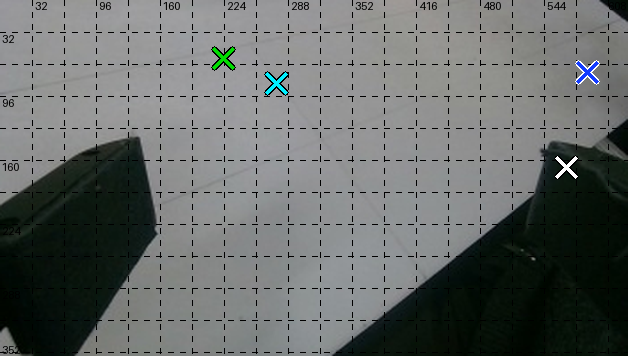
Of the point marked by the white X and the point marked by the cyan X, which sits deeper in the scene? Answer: The point marked by the cyan X
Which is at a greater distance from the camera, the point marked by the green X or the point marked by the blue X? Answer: The point marked by the blue X
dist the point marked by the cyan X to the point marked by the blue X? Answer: 37.4 cm
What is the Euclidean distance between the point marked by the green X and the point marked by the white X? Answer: 23.4 cm
